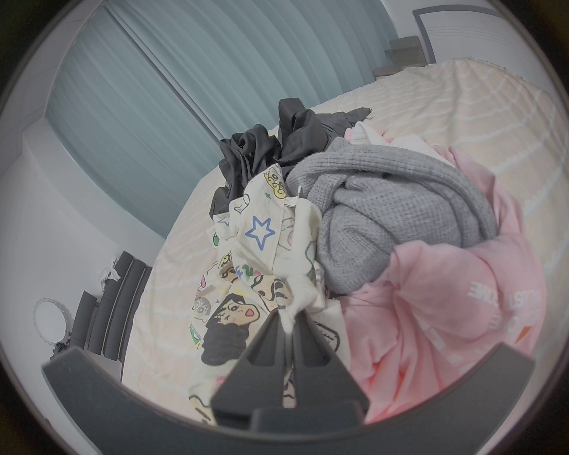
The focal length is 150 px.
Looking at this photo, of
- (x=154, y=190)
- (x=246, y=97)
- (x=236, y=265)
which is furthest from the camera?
(x=154, y=190)

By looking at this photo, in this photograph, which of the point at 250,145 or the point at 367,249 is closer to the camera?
the point at 367,249

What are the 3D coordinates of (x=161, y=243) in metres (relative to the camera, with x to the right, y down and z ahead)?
(-1.711, 0.212, 1.778)

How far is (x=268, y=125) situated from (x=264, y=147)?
1072 mm

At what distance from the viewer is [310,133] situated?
19.7cm

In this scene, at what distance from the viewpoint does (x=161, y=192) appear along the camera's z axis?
135.7cm

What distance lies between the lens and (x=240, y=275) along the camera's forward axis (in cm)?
11.1

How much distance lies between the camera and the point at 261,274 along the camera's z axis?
10.8cm

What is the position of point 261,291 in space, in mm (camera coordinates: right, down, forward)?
(-16, 43, 100)

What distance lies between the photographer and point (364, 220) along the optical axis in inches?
3.46

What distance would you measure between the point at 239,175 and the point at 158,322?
1.383ft

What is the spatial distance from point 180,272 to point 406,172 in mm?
482

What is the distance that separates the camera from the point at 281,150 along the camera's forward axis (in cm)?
22.6

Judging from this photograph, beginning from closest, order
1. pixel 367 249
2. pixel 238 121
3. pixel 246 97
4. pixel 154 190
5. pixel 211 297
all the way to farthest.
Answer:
pixel 367 249, pixel 211 297, pixel 246 97, pixel 238 121, pixel 154 190

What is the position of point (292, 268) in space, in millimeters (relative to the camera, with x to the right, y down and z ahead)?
(6, 28, 102)

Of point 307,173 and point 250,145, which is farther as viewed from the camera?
point 250,145

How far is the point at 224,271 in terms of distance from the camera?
145 mm

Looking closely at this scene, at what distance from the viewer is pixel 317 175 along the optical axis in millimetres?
116

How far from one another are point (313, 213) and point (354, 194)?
0.033 m

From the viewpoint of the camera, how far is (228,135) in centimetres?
107.5

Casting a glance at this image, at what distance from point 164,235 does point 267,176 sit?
234.4cm

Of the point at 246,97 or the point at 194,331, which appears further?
the point at 246,97

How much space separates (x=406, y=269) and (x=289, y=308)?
0.066 metres
